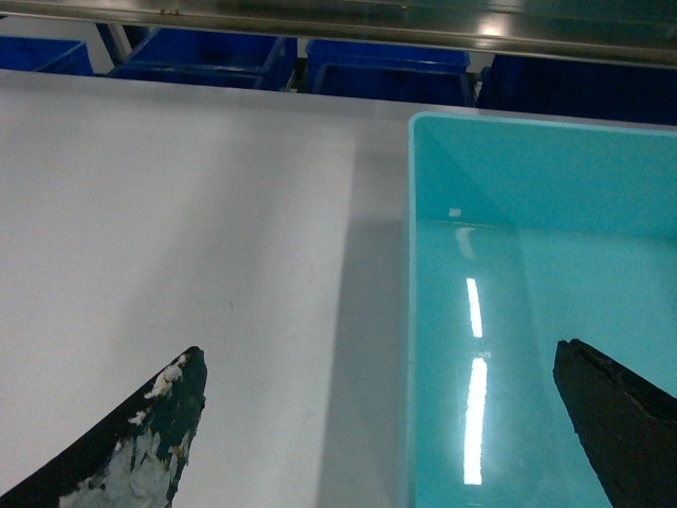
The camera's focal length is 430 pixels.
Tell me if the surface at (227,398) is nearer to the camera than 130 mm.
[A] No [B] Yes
A
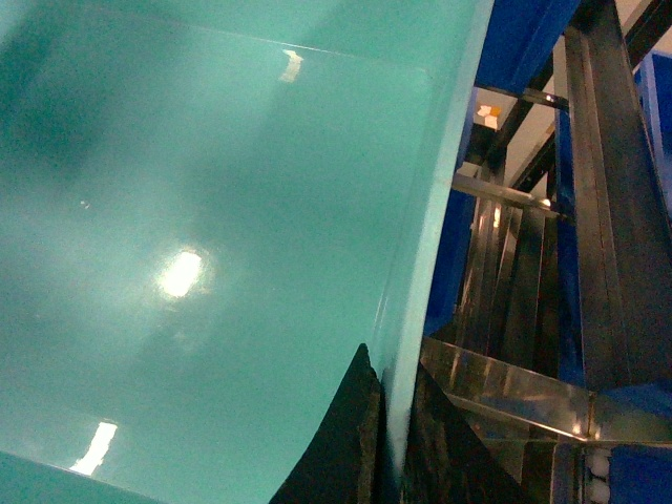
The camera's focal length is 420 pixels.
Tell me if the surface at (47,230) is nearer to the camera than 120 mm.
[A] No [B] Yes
A
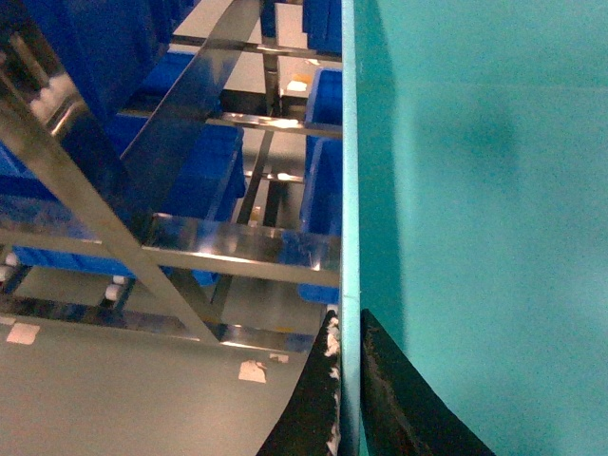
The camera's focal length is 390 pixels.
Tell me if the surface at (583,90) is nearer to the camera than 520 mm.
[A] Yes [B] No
A
